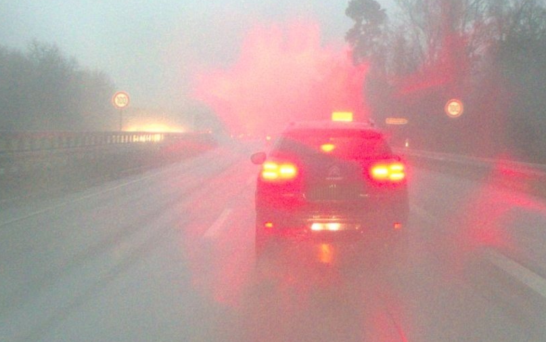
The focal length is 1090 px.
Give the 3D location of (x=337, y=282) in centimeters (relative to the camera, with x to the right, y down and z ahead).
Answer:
(67, 111, 1141)

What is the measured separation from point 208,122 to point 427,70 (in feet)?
32.3

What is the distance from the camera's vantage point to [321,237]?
11.4 m

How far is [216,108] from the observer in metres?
48.0

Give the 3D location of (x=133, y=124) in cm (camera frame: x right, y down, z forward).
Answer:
(-603, -190, 4781)

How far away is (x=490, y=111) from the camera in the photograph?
47.3 meters

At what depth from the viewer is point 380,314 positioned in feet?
37.9

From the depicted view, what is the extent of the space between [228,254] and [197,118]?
3672 cm

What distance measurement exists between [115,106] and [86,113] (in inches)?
48.4

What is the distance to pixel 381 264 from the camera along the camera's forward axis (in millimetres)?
11588

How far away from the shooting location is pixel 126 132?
47.7 metres

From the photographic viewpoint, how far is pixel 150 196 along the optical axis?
47.8 metres

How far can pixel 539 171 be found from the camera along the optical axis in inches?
1851

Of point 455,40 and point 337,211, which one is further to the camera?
point 455,40

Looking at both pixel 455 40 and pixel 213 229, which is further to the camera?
pixel 455 40

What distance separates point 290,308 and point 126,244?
122 feet

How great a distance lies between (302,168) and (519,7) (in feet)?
123

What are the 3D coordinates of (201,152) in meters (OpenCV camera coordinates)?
(-3.12, -0.80, 47.95)

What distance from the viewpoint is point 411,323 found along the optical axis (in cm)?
1141

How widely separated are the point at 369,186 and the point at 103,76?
122ft

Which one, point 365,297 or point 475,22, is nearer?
point 365,297
